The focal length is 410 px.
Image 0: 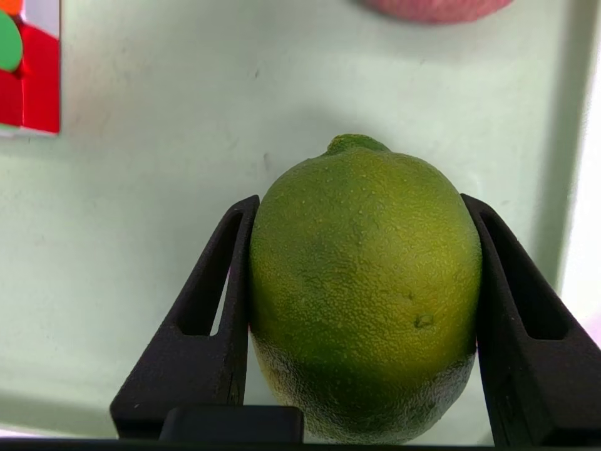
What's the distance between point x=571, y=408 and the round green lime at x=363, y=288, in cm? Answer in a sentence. From point x=571, y=408 to the round green lime at x=363, y=288 it is 4.2 centimeters.
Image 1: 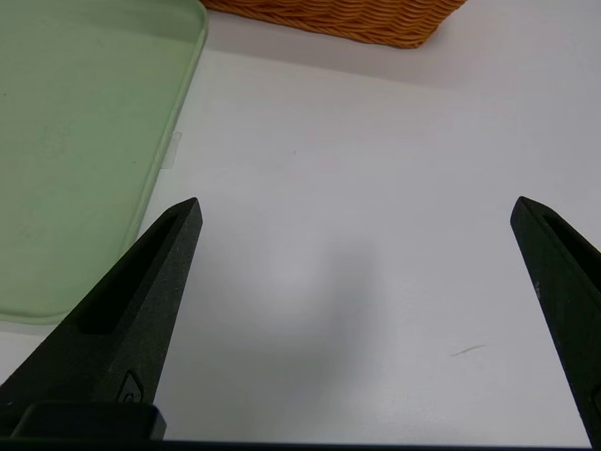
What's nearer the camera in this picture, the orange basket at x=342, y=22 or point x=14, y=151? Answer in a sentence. For the orange basket at x=342, y=22 versus point x=14, y=151, closer to the camera is point x=14, y=151.
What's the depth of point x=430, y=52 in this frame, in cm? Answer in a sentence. The depth of point x=430, y=52 is 34.1 centimeters.
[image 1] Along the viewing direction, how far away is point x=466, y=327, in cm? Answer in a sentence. The z-distance from the camera to point x=466, y=327 is 23.1 centimeters.
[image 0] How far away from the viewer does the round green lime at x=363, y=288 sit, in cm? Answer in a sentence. The round green lime at x=363, y=288 sits 8.5 centimeters from the camera.
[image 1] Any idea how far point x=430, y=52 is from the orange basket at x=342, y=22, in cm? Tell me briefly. Straight-line distance, point x=430, y=52 to the orange basket at x=342, y=22: 8.1 centimeters.
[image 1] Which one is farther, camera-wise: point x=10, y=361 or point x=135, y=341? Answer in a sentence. Comparing how far point x=10, y=361 and point x=135, y=341 are from the camera, the farther is point x=10, y=361.
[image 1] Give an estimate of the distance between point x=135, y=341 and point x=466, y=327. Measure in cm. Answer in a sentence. Measured point to point, point x=135, y=341 and point x=466, y=327 are 20.6 centimeters apart.
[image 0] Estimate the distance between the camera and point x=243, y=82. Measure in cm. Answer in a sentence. Looking through the camera, point x=243, y=82 is about 15.3 centimeters away.
